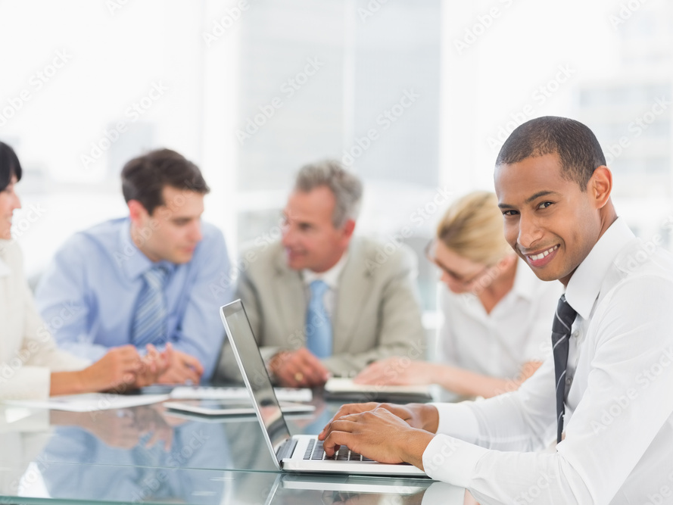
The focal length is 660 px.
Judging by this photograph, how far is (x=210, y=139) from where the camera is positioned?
4.32 metres

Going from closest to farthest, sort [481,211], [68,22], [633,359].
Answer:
[633,359]
[481,211]
[68,22]

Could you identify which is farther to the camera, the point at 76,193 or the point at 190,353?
the point at 76,193

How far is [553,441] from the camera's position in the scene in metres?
1.69

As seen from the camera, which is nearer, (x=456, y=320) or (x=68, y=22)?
(x=456, y=320)

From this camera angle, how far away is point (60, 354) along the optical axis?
7.25ft

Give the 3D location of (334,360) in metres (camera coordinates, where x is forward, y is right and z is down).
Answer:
(2.52, -0.01, 0.41)

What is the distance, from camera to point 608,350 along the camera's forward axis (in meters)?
1.09

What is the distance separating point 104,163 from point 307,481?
322 cm

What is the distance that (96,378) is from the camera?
2.02m

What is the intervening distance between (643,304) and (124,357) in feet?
5.05

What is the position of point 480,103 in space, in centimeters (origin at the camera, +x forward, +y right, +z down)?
(415, 90, -94)

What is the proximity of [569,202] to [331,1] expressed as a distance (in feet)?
11.2

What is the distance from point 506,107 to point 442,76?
0.45 meters

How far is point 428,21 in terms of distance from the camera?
4169 mm

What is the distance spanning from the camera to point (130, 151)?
413 centimetres

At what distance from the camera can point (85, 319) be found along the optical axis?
8.34 feet

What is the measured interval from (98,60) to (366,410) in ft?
10.8

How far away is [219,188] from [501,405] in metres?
3.13

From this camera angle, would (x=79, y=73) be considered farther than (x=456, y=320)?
Yes

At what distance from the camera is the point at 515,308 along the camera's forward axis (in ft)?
8.21

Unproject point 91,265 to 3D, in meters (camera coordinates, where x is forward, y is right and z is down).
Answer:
(2.57, -0.97, 0.05)

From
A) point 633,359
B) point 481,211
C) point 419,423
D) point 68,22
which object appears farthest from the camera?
point 68,22
